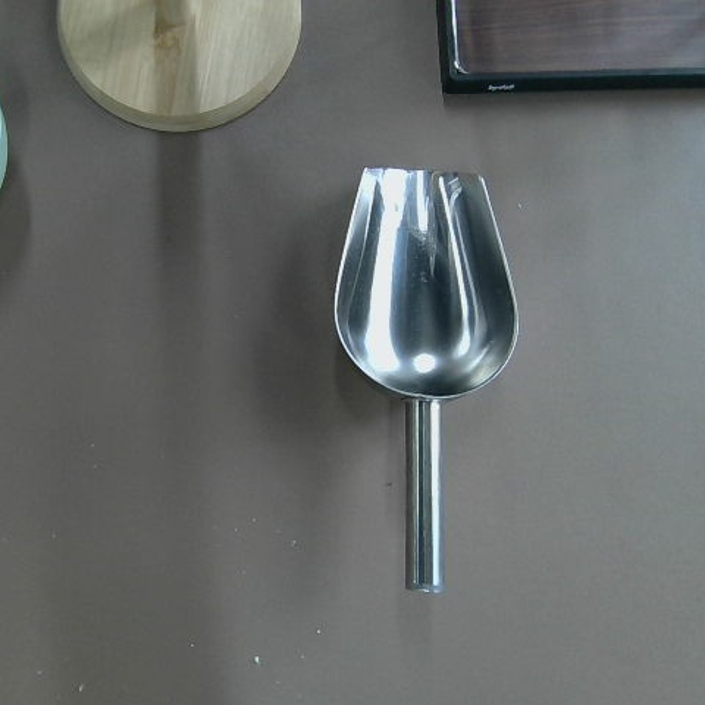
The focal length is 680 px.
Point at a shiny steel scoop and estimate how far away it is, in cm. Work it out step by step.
Pixel: (425, 297)
Endpoints: (425, 171), (425, 591)
Size in the image = 591 - 171 = 420 px
True size ≈ 23.5 cm
Depth = focal length × true size / size in the image = 680 × 23.5 / 420 = 38.0 cm
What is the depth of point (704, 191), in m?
0.41
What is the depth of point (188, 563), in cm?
38.1
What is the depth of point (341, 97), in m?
0.42
